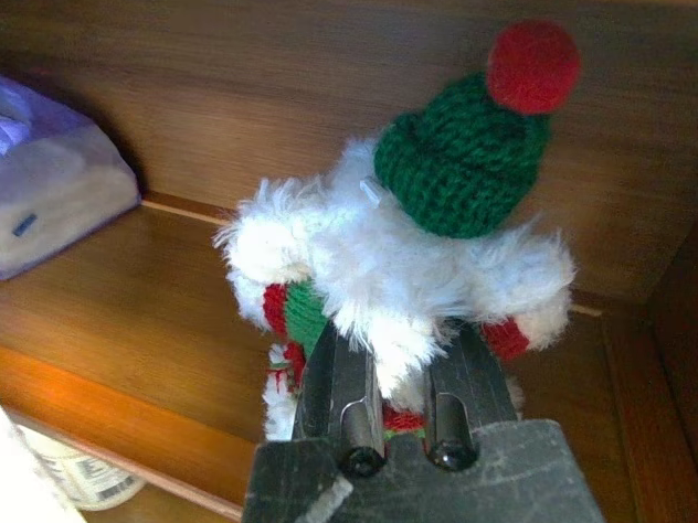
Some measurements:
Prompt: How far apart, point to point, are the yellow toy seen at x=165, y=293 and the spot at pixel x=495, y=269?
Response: I can't answer that: there isn't a yellow toy in the photo.

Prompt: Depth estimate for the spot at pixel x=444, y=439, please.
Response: 0.067 meters.

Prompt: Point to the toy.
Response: x=414, y=262

